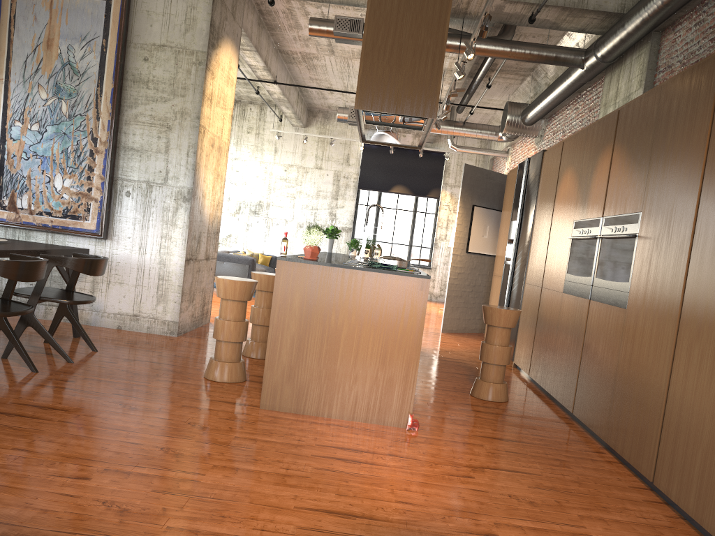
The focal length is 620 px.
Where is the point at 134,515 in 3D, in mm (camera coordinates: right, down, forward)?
(-1086, 1108, 3013)

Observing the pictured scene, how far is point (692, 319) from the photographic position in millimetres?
3992

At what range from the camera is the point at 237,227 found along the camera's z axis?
61.8 feet

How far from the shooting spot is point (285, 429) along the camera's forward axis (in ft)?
15.2

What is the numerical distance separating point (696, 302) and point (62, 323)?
693 cm

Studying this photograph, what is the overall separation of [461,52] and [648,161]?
4.33 m

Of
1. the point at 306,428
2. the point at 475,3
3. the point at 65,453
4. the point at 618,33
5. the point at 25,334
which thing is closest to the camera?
the point at 65,453

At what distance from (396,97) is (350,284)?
5.04ft

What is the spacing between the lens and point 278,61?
1325 centimetres

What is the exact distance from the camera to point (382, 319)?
4997 mm

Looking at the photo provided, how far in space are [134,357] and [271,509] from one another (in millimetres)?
3604

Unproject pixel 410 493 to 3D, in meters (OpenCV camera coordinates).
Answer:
(0.32, 1.23, 3.71)

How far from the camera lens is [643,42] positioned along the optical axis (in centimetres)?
753

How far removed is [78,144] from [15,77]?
110 centimetres

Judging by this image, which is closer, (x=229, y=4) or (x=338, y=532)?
(x=338, y=532)

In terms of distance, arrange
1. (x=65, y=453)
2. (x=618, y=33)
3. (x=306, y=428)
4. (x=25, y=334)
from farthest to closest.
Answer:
(x=618, y=33) → (x=25, y=334) → (x=306, y=428) → (x=65, y=453)

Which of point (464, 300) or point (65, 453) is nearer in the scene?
point (65, 453)

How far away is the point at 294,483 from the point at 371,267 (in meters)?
2.08

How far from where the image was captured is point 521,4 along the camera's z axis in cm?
775

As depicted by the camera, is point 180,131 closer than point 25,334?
No

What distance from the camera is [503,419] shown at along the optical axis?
18.8 ft

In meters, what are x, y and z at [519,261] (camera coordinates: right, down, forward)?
(2.36, -0.39, 9.04)

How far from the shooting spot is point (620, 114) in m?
5.75
